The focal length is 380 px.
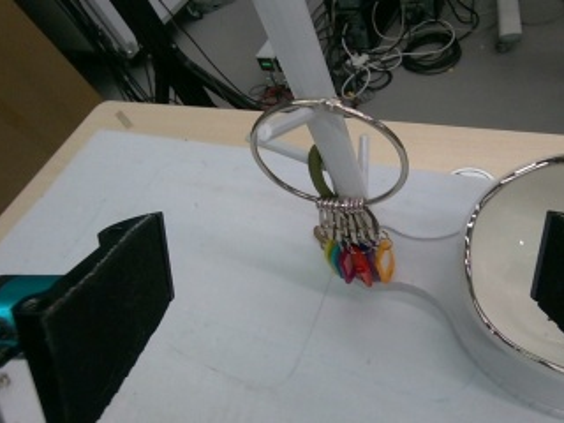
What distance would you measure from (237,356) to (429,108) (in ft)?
3.945

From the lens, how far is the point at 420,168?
39.9 cm

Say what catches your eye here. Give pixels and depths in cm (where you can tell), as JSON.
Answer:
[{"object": "shiny bowl", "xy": [510, 265], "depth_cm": 25.2}, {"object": "white stand", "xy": [302, 62], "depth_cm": 16.8}, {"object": "key ring", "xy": [330, 152]}]

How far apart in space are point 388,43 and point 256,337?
1503 mm

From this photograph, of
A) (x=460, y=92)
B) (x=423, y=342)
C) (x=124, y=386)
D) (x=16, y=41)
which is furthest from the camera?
(x=16, y=41)

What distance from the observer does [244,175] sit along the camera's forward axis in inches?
17.97

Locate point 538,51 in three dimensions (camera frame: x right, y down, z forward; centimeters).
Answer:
(88.6, -55.2, 125.2)

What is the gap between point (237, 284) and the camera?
37.7 cm

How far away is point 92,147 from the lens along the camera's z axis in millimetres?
607

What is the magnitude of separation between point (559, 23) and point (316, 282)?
153.1 centimetres

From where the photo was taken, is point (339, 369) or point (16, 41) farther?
point (16, 41)

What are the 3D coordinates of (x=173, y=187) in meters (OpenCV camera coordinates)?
(-0.134, -0.030, 0.488)

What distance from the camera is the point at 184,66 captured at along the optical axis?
1.420 meters

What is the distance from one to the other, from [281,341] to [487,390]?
0.161 metres

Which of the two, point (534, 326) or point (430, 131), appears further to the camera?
point (430, 131)

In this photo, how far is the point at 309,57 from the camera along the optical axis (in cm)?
16.7

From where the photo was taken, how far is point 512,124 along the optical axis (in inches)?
44.85

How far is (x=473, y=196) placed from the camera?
0.336 m
